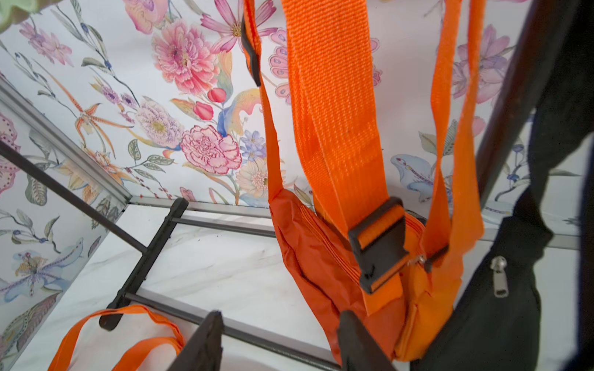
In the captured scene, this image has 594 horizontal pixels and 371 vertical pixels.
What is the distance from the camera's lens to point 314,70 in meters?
0.110

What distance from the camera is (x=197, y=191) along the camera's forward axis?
64.6 cm

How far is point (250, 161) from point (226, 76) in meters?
0.173

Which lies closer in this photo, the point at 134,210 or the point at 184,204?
the point at 184,204

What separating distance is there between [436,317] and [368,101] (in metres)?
0.200

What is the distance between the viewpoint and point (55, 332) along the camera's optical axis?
521 millimetres

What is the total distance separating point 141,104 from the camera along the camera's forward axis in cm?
46.6

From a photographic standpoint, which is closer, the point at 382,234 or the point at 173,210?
the point at 382,234

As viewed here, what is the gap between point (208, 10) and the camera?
314 mm

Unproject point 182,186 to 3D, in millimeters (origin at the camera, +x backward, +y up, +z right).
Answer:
(-650, -3, -313)

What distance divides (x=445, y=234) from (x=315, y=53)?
0.444ft

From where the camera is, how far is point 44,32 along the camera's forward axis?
393 millimetres

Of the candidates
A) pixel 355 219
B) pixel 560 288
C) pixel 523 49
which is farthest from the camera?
pixel 560 288

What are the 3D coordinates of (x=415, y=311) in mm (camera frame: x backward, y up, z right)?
(-243, -111, 111)

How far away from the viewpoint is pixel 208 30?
13.13 inches

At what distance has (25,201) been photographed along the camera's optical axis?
1.842 feet

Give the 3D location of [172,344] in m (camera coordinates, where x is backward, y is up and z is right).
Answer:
(-0.427, -0.266, -0.225)

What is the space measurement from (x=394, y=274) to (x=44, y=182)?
0.536m

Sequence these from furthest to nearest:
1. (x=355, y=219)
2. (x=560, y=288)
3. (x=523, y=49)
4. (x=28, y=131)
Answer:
(x=28, y=131)
(x=560, y=288)
(x=355, y=219)
(x=523, y=49)

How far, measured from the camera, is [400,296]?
226mm

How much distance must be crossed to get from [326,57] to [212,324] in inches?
4.31

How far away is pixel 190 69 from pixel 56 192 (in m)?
0.308

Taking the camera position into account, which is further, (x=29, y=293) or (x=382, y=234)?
(x=29, y=293)
